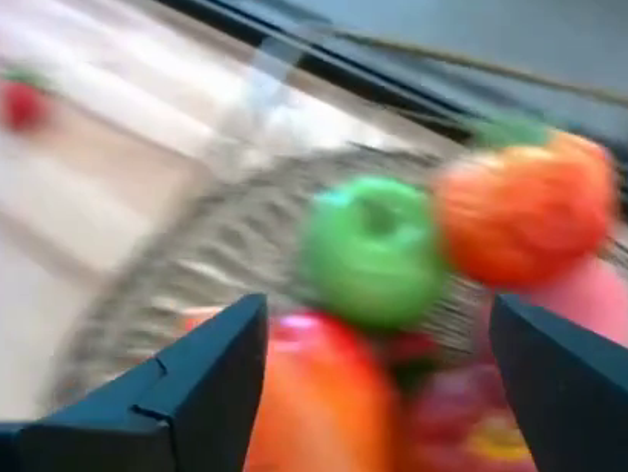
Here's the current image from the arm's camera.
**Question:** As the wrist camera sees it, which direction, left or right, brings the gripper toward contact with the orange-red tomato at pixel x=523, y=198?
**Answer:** Right.

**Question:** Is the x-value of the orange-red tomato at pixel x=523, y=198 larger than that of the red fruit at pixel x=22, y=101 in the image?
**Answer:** Yes.

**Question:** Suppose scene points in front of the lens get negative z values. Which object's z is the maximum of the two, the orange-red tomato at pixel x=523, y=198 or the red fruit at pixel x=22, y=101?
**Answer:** The orange-red tomato.

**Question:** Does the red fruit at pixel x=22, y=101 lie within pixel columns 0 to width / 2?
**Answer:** Yes.

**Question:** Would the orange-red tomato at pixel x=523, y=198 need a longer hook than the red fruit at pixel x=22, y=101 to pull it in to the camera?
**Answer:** No.

